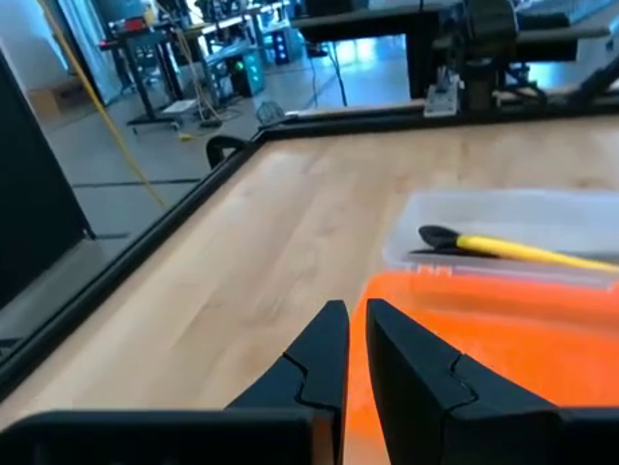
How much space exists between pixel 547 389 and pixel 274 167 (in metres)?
0.497

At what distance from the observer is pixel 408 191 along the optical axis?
527mm

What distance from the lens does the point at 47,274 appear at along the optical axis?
2.186 meters

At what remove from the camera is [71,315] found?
1.337 feet

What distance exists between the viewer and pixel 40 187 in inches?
87.35

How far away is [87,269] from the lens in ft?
7.098

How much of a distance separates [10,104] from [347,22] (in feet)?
5.951

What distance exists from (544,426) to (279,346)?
0.319 m

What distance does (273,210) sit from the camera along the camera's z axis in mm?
549

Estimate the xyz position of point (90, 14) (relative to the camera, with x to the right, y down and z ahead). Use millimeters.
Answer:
(-2014, -2009, 4000)

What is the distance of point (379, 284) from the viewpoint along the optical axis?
0.345 meters

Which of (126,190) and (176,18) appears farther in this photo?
(176,18)

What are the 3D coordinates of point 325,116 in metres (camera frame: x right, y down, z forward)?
(0.030, -0.216, 0.814)

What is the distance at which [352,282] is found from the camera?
39.4 centimetres

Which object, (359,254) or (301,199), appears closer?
(359,254)

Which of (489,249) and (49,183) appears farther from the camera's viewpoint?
(49,183)

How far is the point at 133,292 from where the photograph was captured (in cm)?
44.8

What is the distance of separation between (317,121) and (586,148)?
43.2 cm

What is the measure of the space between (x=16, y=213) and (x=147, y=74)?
8.577 ft

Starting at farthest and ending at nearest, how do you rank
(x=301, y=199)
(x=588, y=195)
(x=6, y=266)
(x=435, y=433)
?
(x=6, y=266) > (x=301, y=199) > (x=588, y=195) > (x=435, y=433)

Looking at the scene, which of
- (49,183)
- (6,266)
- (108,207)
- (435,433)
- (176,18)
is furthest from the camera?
(176,18)

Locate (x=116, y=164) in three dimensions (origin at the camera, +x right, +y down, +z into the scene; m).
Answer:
(-1.565, -0.549, 3.525)

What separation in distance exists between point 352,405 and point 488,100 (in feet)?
1.835
